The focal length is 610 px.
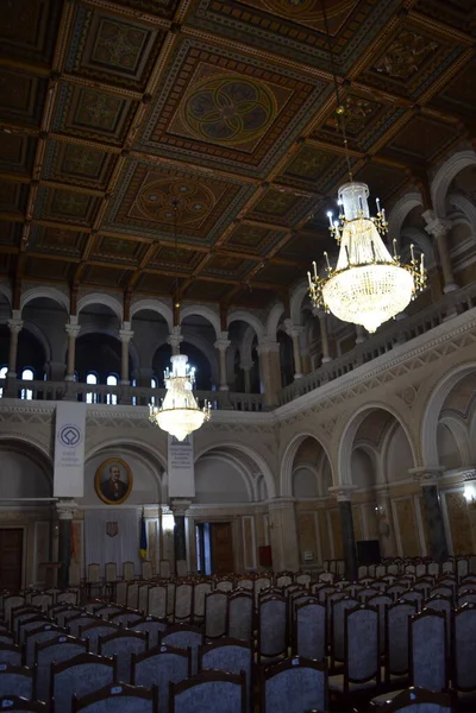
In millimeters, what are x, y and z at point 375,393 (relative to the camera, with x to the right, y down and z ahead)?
(3620, 987, 16016)

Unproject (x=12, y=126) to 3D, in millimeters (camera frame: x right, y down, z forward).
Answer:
(-4586, -4683, 12367)

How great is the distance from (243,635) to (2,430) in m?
11.5

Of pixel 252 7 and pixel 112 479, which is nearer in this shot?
pixel 252 7

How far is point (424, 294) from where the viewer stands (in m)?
17.7

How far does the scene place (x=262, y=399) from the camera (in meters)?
21.6

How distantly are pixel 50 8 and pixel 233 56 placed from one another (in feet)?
10.5

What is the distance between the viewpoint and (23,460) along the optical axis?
19406 millimetres

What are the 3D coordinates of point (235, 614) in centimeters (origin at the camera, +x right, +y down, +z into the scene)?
(-4, 352, 827)

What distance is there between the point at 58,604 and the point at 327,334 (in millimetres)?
13202

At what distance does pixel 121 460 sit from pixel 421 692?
1805 cm

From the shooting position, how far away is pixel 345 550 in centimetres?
1681

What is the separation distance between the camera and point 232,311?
73.1 ft

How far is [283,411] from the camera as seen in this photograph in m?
20.5

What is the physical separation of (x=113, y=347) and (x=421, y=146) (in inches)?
524

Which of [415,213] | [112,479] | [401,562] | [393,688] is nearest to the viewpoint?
[393,688]

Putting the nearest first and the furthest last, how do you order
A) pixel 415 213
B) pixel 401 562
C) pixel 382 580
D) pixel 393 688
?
pixel 393 688 < pixel 382 580 < pixel 401 562 < pixel 415 213

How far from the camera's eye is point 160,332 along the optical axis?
23266mm

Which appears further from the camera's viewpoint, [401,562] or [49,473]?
[49,473]

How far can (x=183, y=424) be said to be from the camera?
1392 cm

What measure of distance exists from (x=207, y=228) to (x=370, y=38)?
295 inches

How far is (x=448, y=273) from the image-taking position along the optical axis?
47.0 feet

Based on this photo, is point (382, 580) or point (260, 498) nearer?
point (382, 580)
